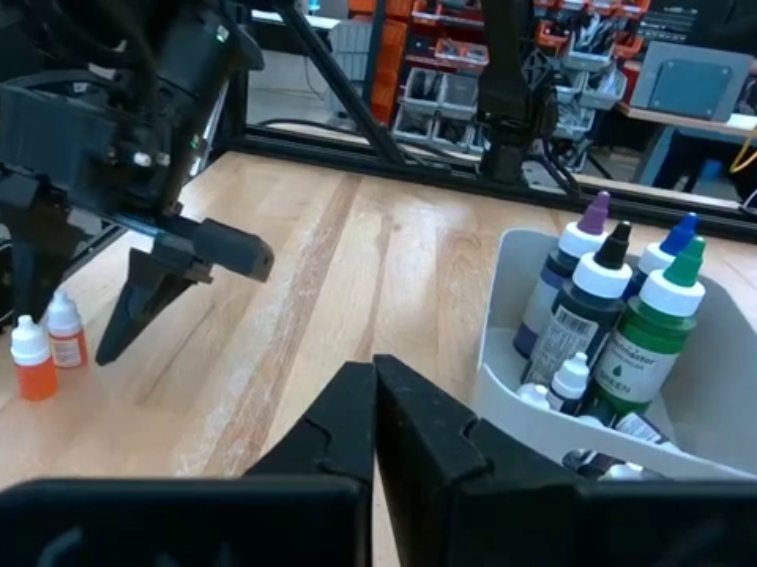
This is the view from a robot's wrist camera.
For moving the green-tipped bottle at x=644, y=347 to the purple-tipped bottle at x=584, y=235, state the direction in the image: up or down.
Answer:
up
Determine whether the green-tipped bottle at x=644, y=347 must move left or right to become horizontally centred in the image.
Answer:
left
Which way sideways should the purple-tipped bottle at x=584, y=235 move so that it sits halfway across the photo horizontally?
Answer:
left
The spot occupied by the black-tipped bottle at x=589, y=306 is where the green-tipped bottle at x=644, y=347 needs to end up; what move in the camera's left/right, up/down and forward/back directions gets it there? Answer in m.
Answer:
0.029 left; 0.022 up; 0.004 forward
